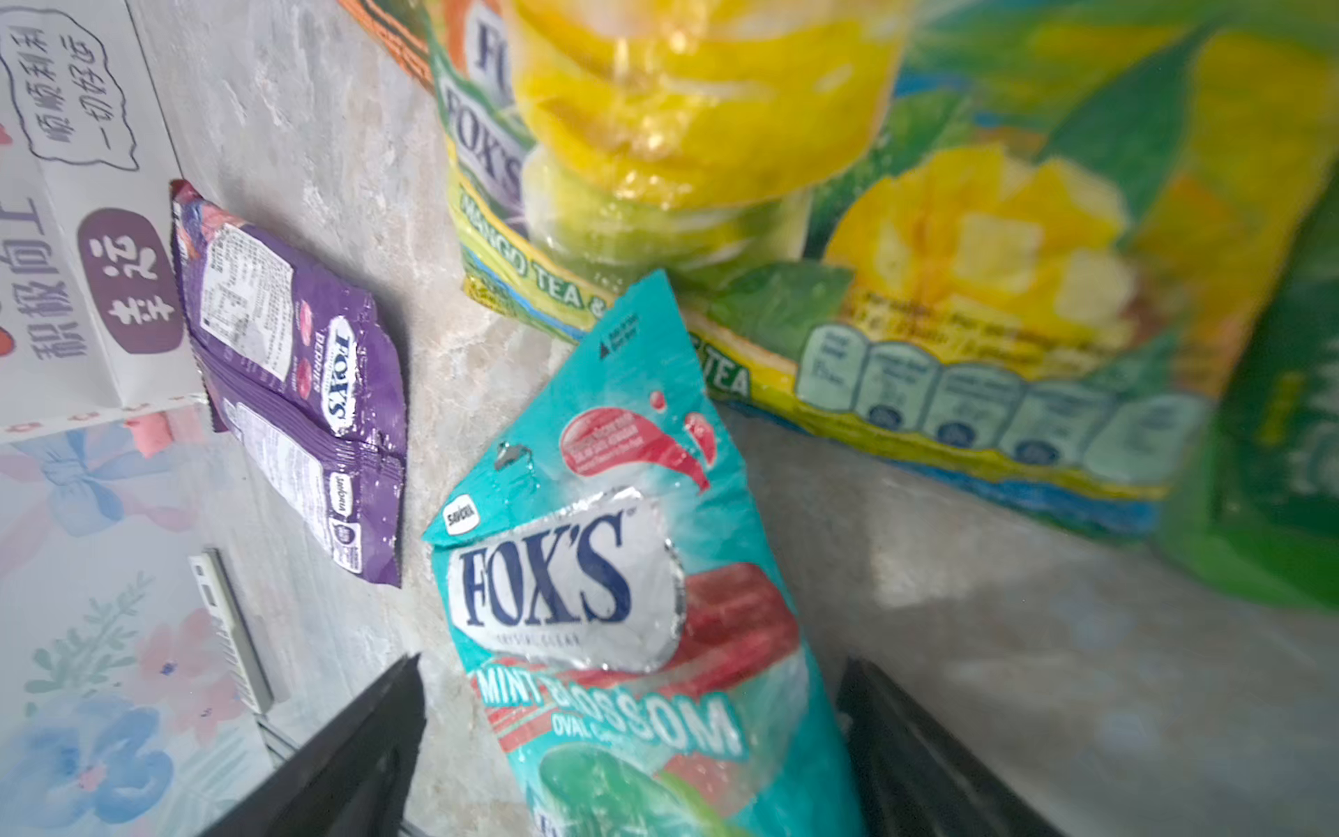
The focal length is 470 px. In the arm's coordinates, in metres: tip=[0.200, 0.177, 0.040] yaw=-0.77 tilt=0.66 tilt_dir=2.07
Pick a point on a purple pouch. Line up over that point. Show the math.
Purple pouch: pixel (276, 315)
Where the gripper would land: (713, 607)
Error right in the picture ≈ -0.206 m
Error up in the picture ≈ 0.058 m
Picture right, in the arm's axes = (cos(yaw), sin(yaw)) = (cos(-0.77), sin(-0.77)) = (0.718, -0.696)
Picture up, in the arm's axes = (-sin(yaw), cos(yaw)) = (0.696, 0.718)
Move = error right × picture right + error up × picture up = -0.206 × (0.718, -0.696) + 0.058 × (0.696, 0.718) = (-0.108, 0.185) m
Target = tip + move = (0.200, 0.177) + (-0.108, 0.185) = (0.092, 0.362) m
Length of the move = √((-0.108)² + 0.185²) = 0.214 m
Lined up already (within 0.02 m)? 0.214 ≥ 0.02, so no
